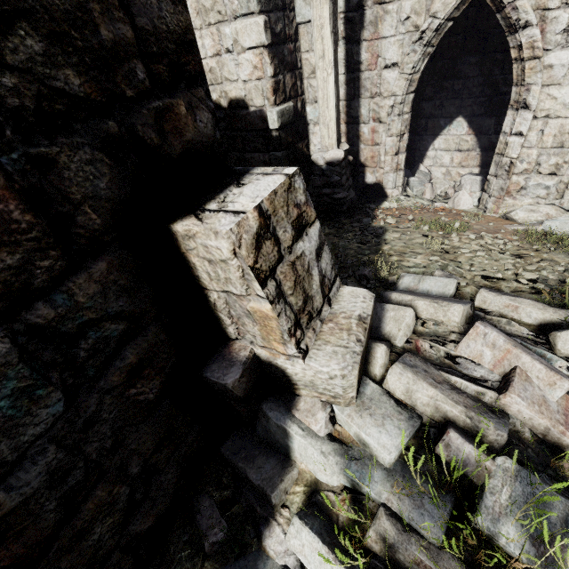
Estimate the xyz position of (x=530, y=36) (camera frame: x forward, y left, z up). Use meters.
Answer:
(3.78, -3.27, 3.29)

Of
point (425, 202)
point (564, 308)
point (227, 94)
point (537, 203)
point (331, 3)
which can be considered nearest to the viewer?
point (564, 308)

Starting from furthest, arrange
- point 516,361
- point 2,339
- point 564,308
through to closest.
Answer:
point 564,308
point 516,361
point 2,339

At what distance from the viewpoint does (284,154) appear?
18.8ft

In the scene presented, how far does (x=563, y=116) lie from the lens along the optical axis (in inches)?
161

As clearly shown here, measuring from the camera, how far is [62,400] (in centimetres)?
122

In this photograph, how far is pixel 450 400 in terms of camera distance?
1.83 m

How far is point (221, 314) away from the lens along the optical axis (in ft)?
6.00

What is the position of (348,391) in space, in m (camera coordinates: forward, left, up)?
(1.83, -0.41, -0.69)

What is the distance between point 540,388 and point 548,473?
1.61 ft

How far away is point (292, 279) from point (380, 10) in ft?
17.3

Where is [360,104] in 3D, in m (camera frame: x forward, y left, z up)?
(5.41, -1.45, 3.42)

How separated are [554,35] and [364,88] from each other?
2.56m

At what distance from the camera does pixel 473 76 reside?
6652mm

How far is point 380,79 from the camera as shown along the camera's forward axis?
500 centimetres

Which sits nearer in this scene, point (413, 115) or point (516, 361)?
point (516, 361)

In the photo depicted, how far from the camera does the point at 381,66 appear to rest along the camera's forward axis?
4.88 meters

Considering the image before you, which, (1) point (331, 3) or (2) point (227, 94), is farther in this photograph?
(2) point (227, 94)

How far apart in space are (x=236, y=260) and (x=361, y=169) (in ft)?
18.5

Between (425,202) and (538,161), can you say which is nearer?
(538,161)

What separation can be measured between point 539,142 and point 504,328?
12.1 ft

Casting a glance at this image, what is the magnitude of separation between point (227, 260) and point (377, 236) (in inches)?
144

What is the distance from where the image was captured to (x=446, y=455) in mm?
1636
